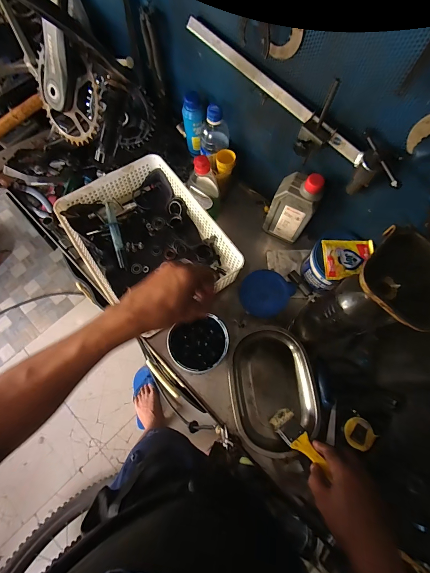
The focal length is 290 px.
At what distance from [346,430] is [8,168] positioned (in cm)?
77.8

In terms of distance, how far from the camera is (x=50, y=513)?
1124mm

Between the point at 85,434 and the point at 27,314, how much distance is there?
0.64 metres

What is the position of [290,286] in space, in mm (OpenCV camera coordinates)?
(158, 0, 607)

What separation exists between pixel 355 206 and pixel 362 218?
24mm

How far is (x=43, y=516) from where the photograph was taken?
114.0 centimetres

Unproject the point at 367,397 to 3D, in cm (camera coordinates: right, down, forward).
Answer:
(29.6, 21.5, 56.2)

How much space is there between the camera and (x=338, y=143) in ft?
1.42

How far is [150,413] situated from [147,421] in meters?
0.03

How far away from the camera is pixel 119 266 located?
1.958 feet

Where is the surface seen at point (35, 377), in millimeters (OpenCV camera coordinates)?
(-195, 99, 315)

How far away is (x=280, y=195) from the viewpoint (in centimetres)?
53.2

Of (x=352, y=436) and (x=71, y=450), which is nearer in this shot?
(x=352, y=436)

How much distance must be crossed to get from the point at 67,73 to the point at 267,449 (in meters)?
0.65

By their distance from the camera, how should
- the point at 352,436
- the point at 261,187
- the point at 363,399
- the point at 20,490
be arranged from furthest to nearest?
1. the point at 20,490
2. the point at 261,187
3. the point at 363,399
4. the point at 352,436

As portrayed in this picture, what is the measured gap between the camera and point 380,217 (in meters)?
0.50

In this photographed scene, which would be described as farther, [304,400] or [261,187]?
[261,187]

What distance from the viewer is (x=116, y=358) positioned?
133.1cm

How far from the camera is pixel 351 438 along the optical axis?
50.7 cm

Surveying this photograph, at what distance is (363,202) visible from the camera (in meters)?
0.51

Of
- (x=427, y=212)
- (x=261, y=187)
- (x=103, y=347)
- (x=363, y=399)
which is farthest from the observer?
(x=261, y=187)

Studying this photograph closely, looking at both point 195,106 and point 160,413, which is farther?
point 160,413

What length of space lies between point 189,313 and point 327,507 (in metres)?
0.30
